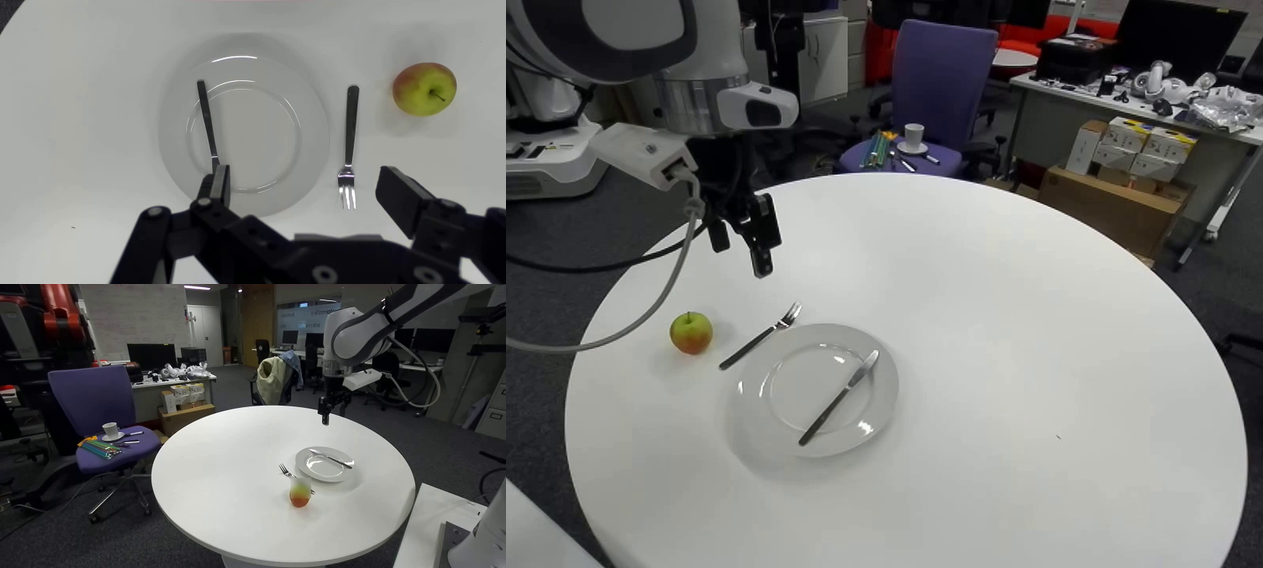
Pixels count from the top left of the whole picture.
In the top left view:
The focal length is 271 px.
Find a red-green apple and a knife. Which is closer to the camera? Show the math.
Red-green apple: pixel (422, 91), depth ≈ 32.0 cm
Knife: pixel (207, 115), depth ≈ 39.2 cm
Compare the depths: 32.0 < 39.2
Answer: red-green apple
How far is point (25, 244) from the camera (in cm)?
52.7
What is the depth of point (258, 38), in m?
0.380
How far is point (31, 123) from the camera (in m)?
0.450
